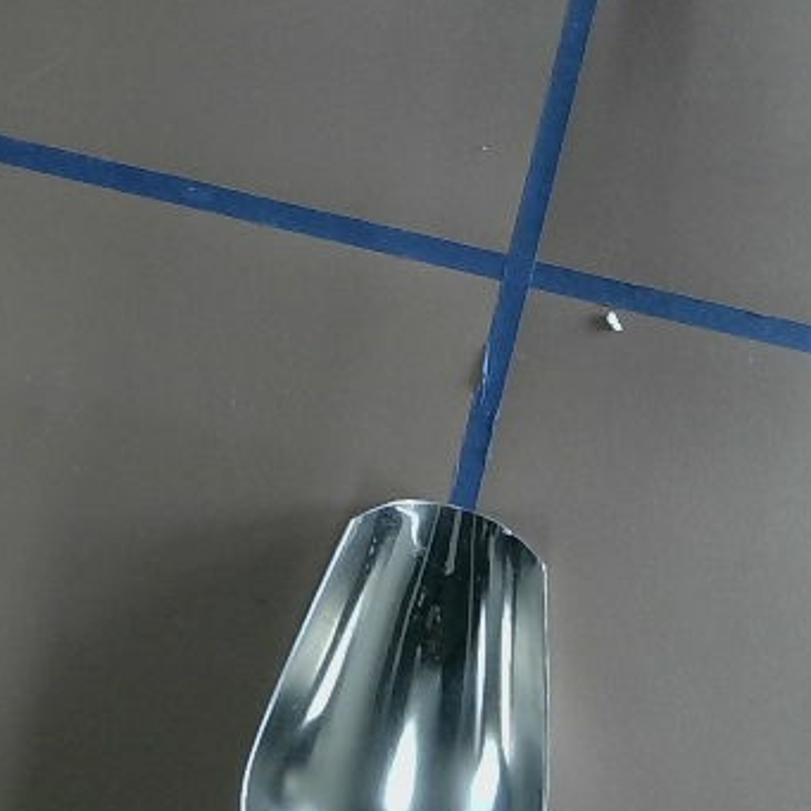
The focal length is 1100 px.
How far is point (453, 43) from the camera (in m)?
0.410
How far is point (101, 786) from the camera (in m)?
0.390
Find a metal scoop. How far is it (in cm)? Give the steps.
Location: (393, 778)
Opposite edges: (250, 759), (545, 759)
Size in pixels = 545 - 250 = 295 px
True size ≈ 9.8 cm
Distance = focal length * true size / size in pixels = 1100 * 9.8 / 295 = 36.5 cm
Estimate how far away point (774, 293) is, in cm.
40.7
